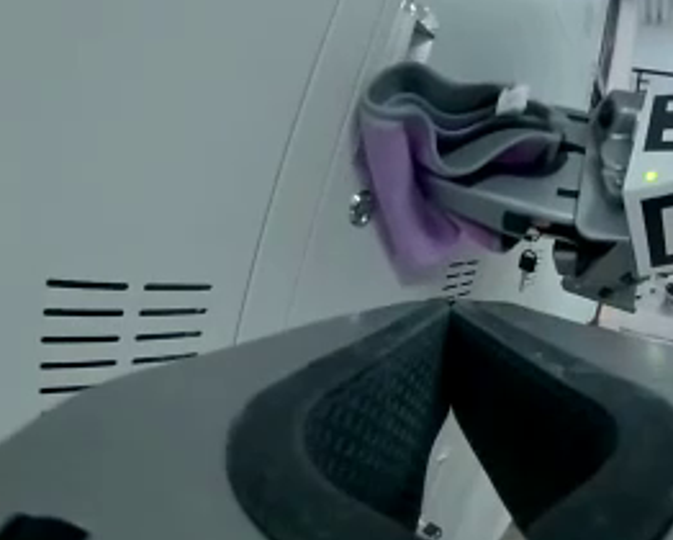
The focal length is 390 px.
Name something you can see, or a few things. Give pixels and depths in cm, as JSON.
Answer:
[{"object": "cloth", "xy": [414, 186], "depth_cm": 22.4}]

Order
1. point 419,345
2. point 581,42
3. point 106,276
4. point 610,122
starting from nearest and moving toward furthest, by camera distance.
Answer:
point 419,345, point 106,276, point 610,122, point 581,42

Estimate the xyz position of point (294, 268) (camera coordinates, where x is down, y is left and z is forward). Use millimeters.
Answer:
(0, 22, 211)

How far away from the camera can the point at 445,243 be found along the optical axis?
259 mm

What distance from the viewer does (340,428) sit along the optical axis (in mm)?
82

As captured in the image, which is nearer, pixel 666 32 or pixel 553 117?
pixel 553 117

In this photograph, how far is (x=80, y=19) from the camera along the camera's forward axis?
9.8cm

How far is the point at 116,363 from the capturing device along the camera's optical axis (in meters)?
0.162

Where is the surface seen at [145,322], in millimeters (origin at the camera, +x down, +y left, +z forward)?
(24, 76, 164)

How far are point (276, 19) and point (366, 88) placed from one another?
0.066 m

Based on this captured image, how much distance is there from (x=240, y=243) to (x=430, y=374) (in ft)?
0.350

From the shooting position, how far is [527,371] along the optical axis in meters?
0.082

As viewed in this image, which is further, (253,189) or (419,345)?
(253,189)

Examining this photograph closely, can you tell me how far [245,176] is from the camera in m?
0.167

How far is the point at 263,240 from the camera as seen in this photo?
18.9 centimetres

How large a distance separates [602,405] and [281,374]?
61 mm

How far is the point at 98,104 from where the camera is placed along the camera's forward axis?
0.116 meters

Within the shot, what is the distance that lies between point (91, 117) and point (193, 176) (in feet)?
0.146
